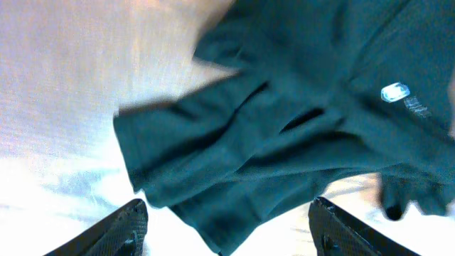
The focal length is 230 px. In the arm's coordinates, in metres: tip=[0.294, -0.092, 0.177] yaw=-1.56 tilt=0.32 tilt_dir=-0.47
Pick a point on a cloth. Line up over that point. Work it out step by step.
Cloth: pixel (293, 126)
Spot straight below the gripper: (205, 133)
Offset right in the picture ≈ 0.106 m
Offset up in the picture ≈ 0.004 m
Picture right, in the arm's axes = (cos(yaw), sin(yaw)) = (cos(-1.56), sin(-1.56)) = (0.011, -1.000)
Picture up, in the arm's axes = (-sin(yaw), cos(yaw)) = (1.000, 0.011)
Move = offset right × picture right + offset up × picture up = 0.106 × (0.011, -1.000) + 0.004 × (1.000, 0.011) = (0.005, -0.106) m
New position = tip + move = (0.294, -0.092) + (0.005, -0.106) = (0.299, -0.198) m
Distance to move = √(0.005² + (-0.106)²) = 0.106 m
Lined up before moving (within 0.02 m)? 0.106 ≥ 0.02, so no
